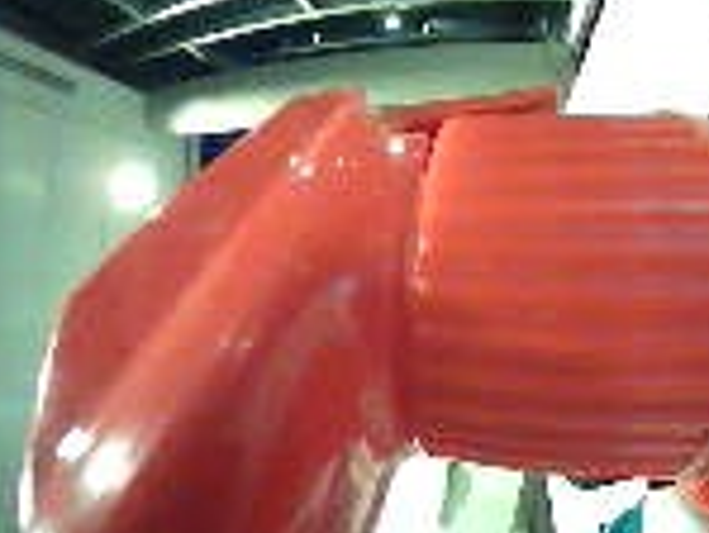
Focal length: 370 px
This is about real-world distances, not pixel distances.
straight-line distance pixel (197, 30) to pixel (273, 69): 73 cm
depth reading for pixel (135, 187): 339 cm
point-to-point distance pixel (349, 69)–pixel (135, 187): 247 cm
depth reading for pixel (349, 69): 251 cm
